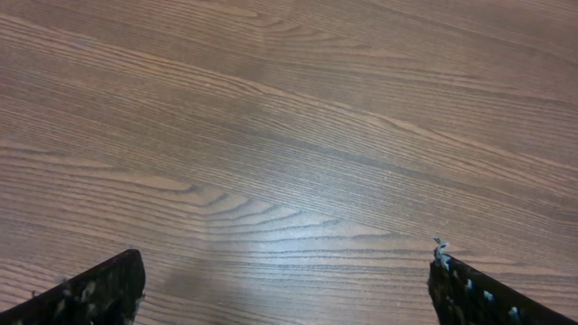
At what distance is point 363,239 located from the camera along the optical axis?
36.2 cm

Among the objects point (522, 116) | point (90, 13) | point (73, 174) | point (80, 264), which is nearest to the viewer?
point (80, 264)

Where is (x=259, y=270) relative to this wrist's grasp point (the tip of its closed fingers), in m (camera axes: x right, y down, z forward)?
(-0.033, 0.088, 0.237)

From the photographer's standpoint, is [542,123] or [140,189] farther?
[542,123]

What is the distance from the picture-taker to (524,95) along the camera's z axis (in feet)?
1.576

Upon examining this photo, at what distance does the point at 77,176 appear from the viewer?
1.097 ft

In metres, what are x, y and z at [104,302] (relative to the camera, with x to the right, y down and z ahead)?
(-0.049, 0.037, 0.077)

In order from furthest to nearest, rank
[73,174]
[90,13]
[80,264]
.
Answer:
[90,13]
[73,174]
[80,264]

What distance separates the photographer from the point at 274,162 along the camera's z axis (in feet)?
1.235

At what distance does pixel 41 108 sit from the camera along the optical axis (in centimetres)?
35.3

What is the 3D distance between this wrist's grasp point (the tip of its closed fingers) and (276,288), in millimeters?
257

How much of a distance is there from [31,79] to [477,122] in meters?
0.618

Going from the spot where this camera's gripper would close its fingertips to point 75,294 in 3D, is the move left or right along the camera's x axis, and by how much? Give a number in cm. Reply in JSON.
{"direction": "left", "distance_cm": 4.8}

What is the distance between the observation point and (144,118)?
369 millimetres

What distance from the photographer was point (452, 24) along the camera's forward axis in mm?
509

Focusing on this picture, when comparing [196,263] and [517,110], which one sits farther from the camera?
[517,110]

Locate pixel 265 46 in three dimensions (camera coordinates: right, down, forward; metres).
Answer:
(-0.036, -0.172, 0.432)

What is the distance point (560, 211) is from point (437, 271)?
47.6 cm

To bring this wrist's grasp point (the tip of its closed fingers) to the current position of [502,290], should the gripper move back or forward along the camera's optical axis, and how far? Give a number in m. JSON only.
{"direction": "back", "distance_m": 0.027}

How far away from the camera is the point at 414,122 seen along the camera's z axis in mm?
430

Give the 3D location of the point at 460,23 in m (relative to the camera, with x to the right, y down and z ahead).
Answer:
(0.301, -0.248, 0.513)

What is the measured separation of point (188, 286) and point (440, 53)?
0.505 meters

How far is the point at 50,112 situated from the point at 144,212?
17.3cm

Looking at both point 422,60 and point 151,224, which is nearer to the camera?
point 151,224

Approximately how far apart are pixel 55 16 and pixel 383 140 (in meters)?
0.481

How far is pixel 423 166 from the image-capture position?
1.337ft

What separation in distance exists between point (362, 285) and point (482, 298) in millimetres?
299
